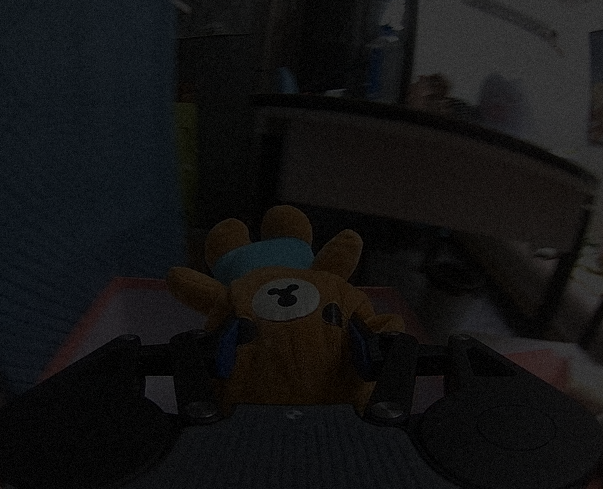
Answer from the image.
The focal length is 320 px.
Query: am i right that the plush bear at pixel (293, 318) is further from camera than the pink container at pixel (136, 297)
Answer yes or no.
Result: no
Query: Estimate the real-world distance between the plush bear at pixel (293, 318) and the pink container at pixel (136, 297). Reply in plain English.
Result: From the plush bear at pixel (293, 318) to the pink container at pixel (136, 297) it is 28.2 cm.
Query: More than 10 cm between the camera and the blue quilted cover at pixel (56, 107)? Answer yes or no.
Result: yes
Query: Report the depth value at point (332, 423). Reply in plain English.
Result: Seen from the camera, point (332, 423) lies at a depth of 5.7 cm.
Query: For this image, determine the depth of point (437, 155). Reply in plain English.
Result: The camera is separated from point (437, 155) by 47.7 cm.
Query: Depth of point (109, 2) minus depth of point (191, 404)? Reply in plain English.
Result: Along the viewing axis, point (109, 2) lies beyond point (191, 404) by 14.7 cm.
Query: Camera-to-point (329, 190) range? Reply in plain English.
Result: From the lens, point (329, 190) is about 54.1 cm away.
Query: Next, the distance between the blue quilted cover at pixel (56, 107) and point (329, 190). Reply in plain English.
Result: The distance from the blue quilted cover at pixel (56, 107) to point (329, 190) is 43.5 cm.
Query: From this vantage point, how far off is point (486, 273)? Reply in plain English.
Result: Point (486, 273) sits 155.6 cm from the camera.
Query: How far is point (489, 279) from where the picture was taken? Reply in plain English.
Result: Relative to the camera, point (489, 279) sits at a depth of 151.4 cm.
